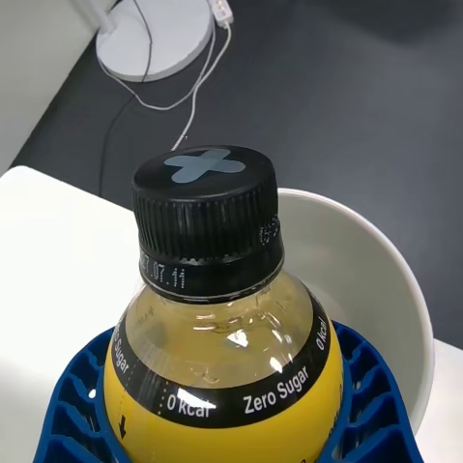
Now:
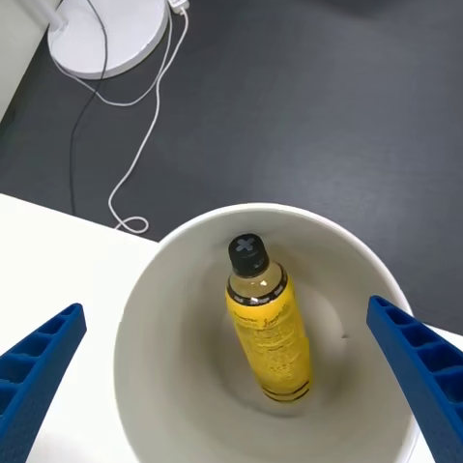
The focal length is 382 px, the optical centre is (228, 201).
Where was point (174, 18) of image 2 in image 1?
[217, 31]
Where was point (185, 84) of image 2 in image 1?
[221, 94]
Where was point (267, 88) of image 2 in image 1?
[301, 105]
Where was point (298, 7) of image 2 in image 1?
[339, 30]
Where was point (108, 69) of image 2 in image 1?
[150, 73]
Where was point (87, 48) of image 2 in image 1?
[132, 52]
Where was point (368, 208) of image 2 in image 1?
[391, 233]
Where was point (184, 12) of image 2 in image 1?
[227, 26]
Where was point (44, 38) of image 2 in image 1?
[93, 39]
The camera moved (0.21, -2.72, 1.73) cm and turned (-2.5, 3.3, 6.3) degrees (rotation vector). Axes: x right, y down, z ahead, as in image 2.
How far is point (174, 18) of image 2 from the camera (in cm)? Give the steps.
In image 1: (217, 31)
Lens distortion: small
Corrected for the turn = (217, 31) rotated by (2.5, -3.3, -6.3) degrees = (174, 13)
Parallax in y = 13 - 18 = -5 px, too small to triangulate
Depth by eye ~ 162.1 cm
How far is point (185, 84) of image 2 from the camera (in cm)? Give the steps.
In image 1: (221, 94)
Lens distortion: small
Corrected for the turn = (221, 94) rotated by (2.5, -3.3, -6.3) degrees = (186, 78)
Parallax in y = 78 - 84 = -6 px, too small to triangulate
Depth by eye ~ 147.8 cm
